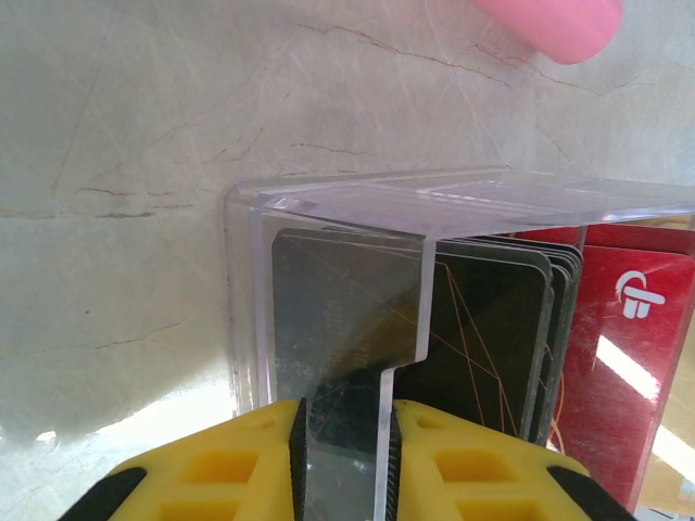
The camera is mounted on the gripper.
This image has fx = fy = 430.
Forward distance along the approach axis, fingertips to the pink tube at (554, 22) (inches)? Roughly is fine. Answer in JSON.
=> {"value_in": 2}
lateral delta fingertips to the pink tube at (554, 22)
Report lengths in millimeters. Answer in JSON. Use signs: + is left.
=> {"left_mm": -54}
